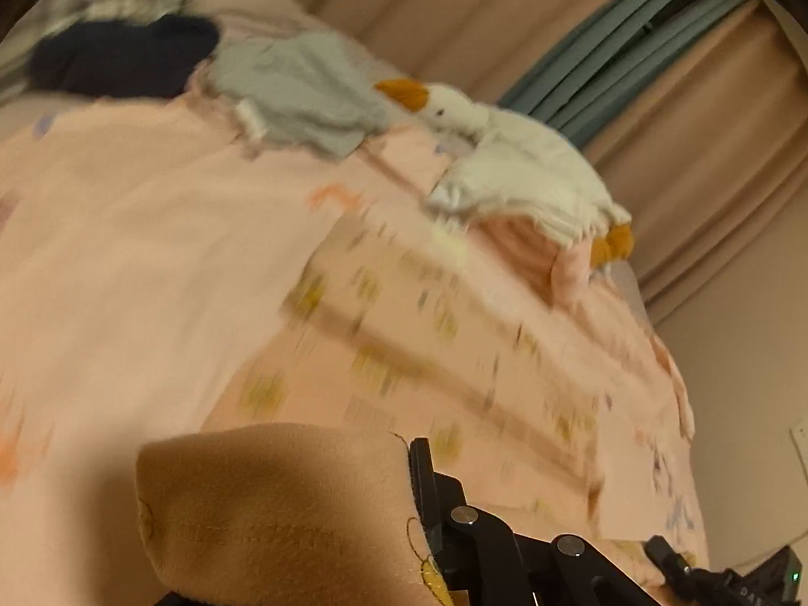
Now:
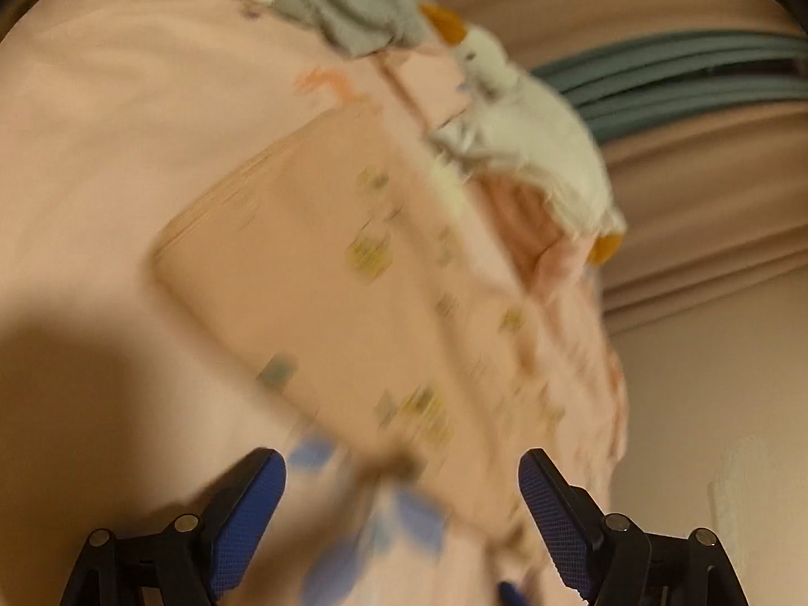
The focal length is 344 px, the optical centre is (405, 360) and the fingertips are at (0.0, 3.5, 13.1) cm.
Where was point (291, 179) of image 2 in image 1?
[328, 288]
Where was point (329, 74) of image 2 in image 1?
[329, 187]
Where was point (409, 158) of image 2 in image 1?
[410, 232]
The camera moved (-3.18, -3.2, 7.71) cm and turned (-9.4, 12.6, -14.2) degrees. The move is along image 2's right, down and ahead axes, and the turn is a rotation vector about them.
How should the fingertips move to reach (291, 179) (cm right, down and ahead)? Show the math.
Match in image 1: (328, 288)
Lens distortion: too large to triangulate
Depth by eye ≈ 13.3 cm
Right of the camera ≈ -5.1 cm
Down from the camera ≈ -8.2 cm
From the fingertips = (right, down, depth) - fingertips = (-5.1, -8.2, 13.3) - (0.0, 3.5, 13.1) = (-5.1, -11.7, 0.2) cm
Would the fingertips close on that exact spot? no
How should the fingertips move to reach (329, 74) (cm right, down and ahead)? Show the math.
Match in image 1: (329, 187)
Lens distortion: too large to triangulate
Depth by eye ≈ 18.8 cm
Right of the camera ≈ -5.7 cm
Down from the camera ≈ -21.6 cm
From the fingertips = (right, down, depth) - fingertips = (-5.7, -21.6, 18.8) - (0.0, 3.5, 13.1) = (-5.7, -25.1, 5.7) cm
Would the fingertips close on that exact spot? no
